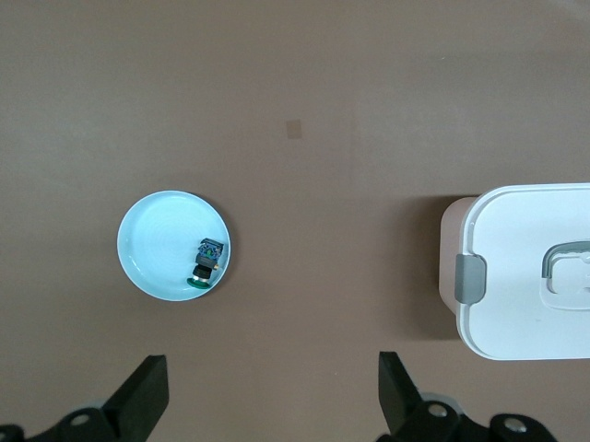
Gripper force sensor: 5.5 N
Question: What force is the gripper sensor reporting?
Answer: 5.5 N

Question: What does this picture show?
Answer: A light blue plate with a small dark toy-like object on it and a white lidded box sit on a plain brown surface, with black gripper parts along the bottom edge.

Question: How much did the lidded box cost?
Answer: Can't tell from the photo.

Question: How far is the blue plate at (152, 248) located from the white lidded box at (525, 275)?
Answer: 55.7 centimetres.

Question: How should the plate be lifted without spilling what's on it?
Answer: Grip the rim and keep it level.

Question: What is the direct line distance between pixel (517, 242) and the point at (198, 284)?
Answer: 46.7 centimetres.

